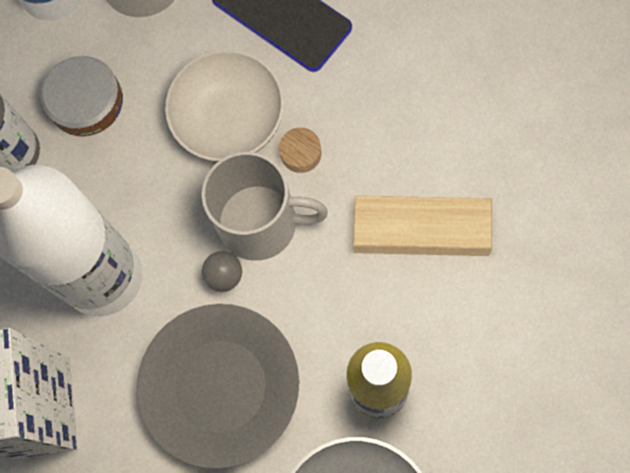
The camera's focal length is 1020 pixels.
<question>Give me the range from the camera to the can seen at (82, 96). I need it in meters.</question>
<answer>1.104</answer>
<question>Tell me the distance from the viewpoint to the bowl seen at (224, 104). I need it in meters.</question>
<answer>1.125</answer>
<question>In this picture, how far from the camera is the block seen at (422, 226) in meters?</question>
<answer>1.044</answer>
